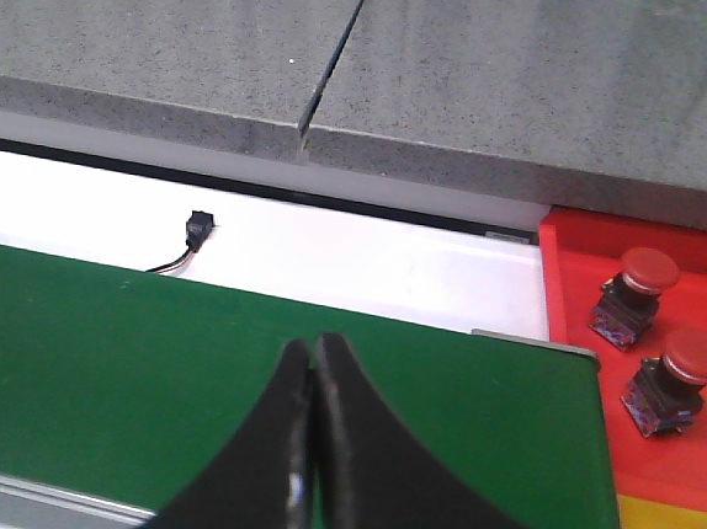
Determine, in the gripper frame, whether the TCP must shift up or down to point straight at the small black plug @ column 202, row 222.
down
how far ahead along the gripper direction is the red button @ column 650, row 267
11.5 inches
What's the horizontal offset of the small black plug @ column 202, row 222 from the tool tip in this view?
3.9 inches to the left
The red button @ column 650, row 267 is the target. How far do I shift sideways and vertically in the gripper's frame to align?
9.2 inches to the right / 4.3 inches down
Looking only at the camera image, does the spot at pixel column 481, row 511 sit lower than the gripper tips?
yep
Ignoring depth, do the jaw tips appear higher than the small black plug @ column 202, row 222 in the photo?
nope
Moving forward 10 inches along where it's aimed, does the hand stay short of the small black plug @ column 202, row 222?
yep
